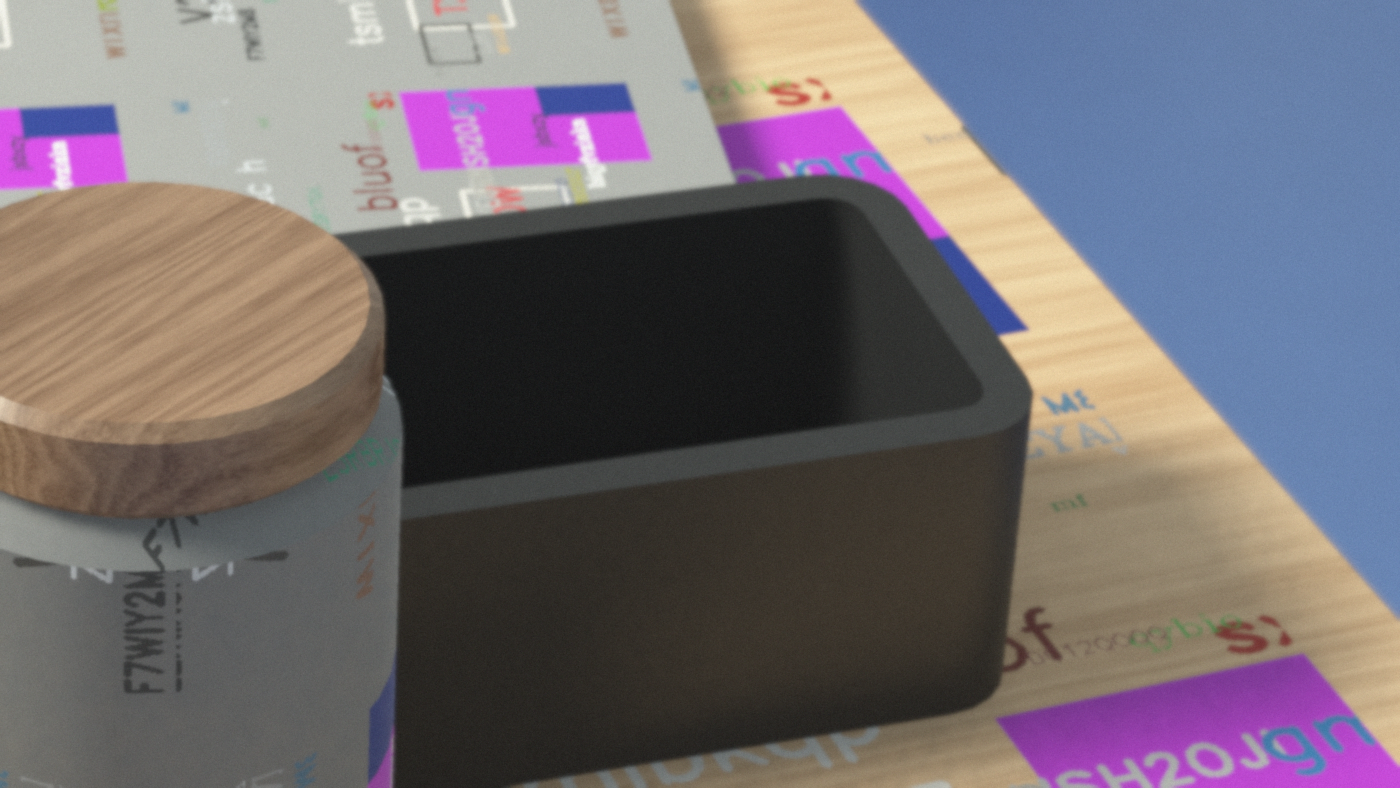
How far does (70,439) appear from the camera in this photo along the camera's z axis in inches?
25.53

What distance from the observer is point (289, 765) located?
683 mm

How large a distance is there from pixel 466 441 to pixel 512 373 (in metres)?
0.015

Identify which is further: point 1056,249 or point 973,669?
point 1056,249

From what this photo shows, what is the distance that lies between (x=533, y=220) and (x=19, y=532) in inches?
7.73

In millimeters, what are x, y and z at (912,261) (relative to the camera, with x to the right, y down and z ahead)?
(35, -22, 835)

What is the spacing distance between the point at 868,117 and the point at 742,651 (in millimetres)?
208

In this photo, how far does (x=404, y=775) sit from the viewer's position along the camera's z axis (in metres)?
0.791

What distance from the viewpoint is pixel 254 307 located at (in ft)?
2.209

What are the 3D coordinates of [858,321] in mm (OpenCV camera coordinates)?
(27, -12, 857)

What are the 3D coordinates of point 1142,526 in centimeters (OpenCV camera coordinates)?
(7.6, 2.3, 87.1)

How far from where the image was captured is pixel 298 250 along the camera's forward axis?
0.686 metres

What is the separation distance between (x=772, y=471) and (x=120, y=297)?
0.467ft

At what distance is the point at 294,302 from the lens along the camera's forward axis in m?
0.675

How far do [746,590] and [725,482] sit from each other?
0.072ft

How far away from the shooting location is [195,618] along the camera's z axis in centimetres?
66.1

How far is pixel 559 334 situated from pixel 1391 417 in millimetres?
1632

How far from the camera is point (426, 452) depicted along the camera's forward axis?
852 mm

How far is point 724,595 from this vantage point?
79.2cm

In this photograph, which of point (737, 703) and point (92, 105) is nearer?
point (737, 703)
